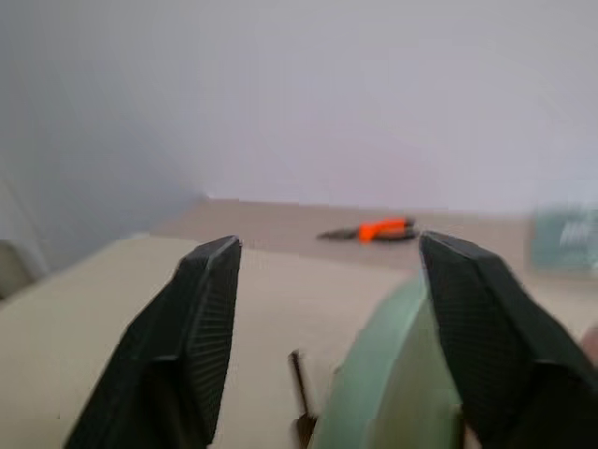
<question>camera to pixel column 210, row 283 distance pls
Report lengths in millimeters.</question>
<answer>Approximately 72 millimeters.</answer>
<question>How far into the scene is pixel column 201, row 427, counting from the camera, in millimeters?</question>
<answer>It's 67 millimeters away.</answer>
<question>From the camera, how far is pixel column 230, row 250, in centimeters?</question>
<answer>About 8.9 centimeters from the camera.</answer>
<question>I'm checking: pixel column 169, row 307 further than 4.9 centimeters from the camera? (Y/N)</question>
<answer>Y.</answer>
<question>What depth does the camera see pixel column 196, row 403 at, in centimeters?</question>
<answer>Pixel column 196, row 403 sits about 6.4 centimeters away.</answer>
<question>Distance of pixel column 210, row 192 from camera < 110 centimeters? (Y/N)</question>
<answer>Y.</answer>
